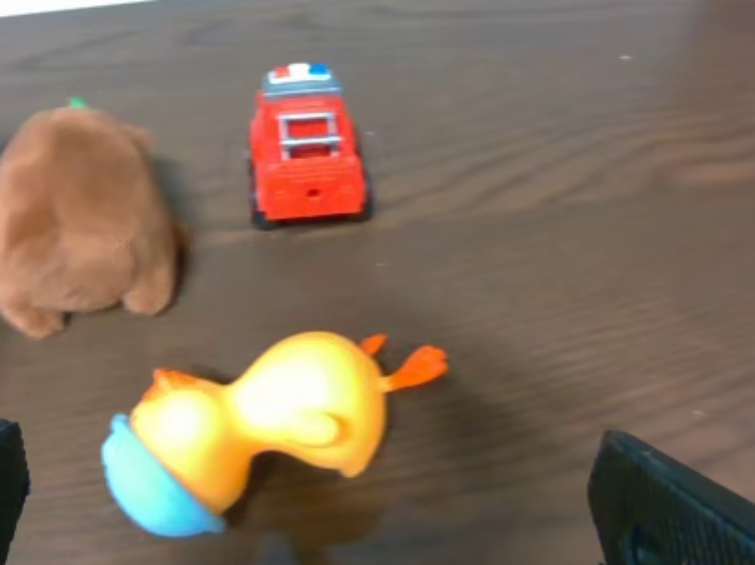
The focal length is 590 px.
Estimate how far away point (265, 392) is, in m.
0.21
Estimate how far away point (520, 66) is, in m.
0.45
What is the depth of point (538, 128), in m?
0.39
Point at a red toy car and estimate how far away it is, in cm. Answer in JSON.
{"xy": [307, 168], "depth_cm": 28.6}
